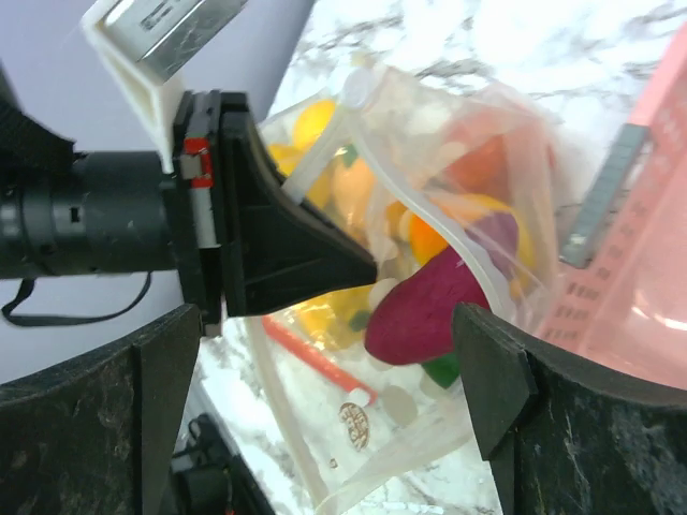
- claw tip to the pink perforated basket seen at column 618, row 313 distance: 22.8 centimeters
